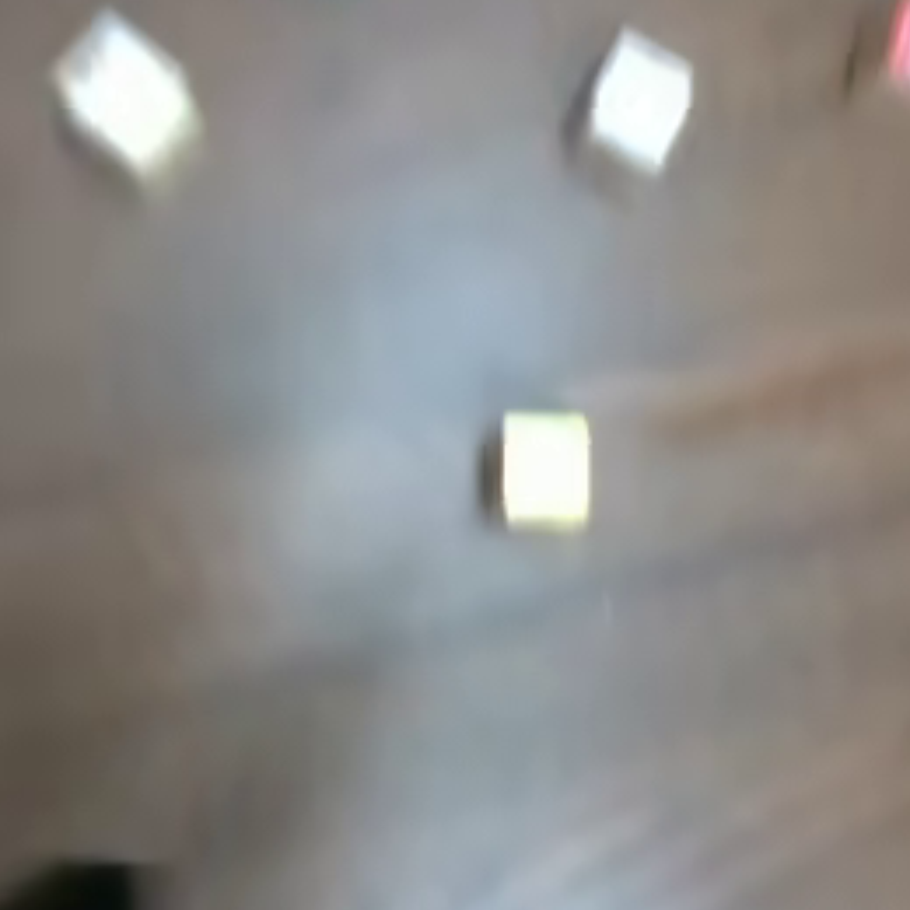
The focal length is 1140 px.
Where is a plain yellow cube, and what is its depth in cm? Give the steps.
Position in the image: (544, 439)
Edge pixels: (544, 414), (544, 530)
Apparent span = 530 − 414 = 116 px
Physical span ≈ 4.0 cm
Distance from the camera = focal length × physical span ÷ apparent span = 1140 × 4.0 ÷ 116 = 39.3 cm
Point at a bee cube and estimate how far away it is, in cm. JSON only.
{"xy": [124, 89], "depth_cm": 36.1}
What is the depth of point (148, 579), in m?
0.389
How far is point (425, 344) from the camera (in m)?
0.413
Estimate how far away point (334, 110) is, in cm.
40.6
